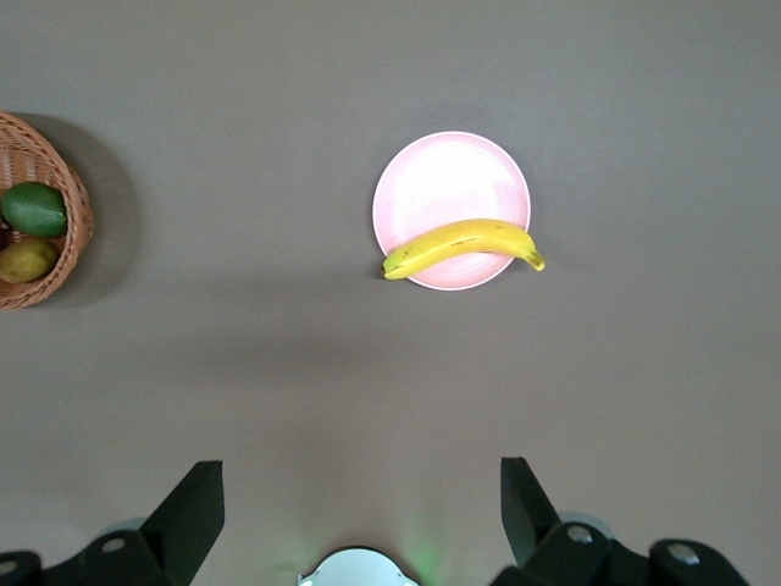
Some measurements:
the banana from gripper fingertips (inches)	17.6
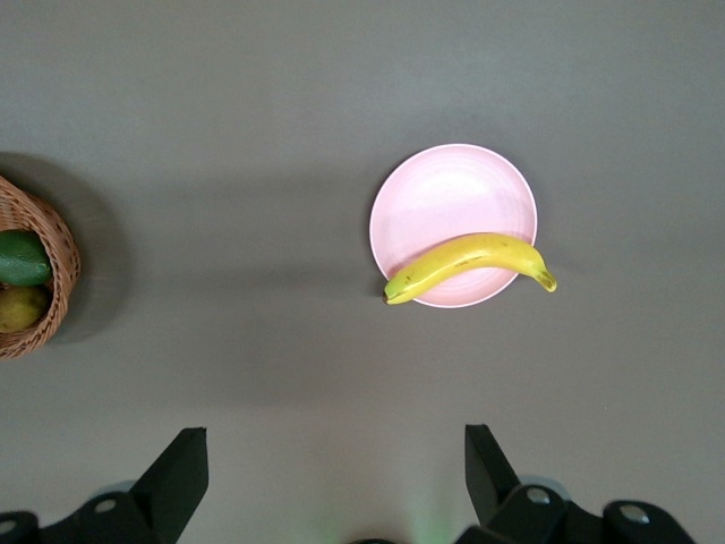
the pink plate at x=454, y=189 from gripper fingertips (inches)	16.1
